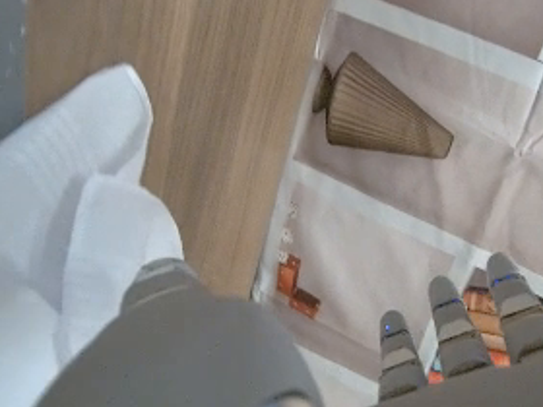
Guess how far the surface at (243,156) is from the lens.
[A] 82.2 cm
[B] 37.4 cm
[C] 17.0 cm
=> B
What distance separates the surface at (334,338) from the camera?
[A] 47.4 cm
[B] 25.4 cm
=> A
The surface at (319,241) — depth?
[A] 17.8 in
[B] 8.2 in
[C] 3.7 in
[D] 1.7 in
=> A
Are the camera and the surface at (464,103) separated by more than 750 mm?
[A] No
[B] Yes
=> A
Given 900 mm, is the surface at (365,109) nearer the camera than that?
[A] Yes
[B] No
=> A
